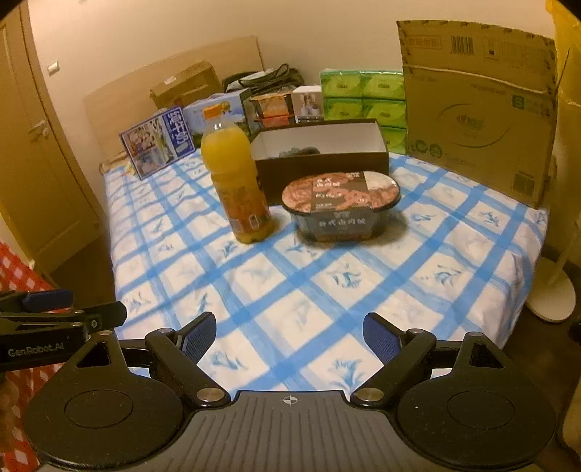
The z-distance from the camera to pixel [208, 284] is 47.4 cm.
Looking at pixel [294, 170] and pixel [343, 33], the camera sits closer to pixel [294, 170].
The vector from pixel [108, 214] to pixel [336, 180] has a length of 84.0 cm.
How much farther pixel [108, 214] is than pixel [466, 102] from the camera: 39.3 cm.
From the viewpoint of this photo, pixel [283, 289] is 43.7 cm away.
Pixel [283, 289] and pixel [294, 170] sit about 25.3 cm from each other.
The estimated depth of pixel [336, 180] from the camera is 49.4 cm.
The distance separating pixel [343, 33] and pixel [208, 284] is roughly 145.9 cm.
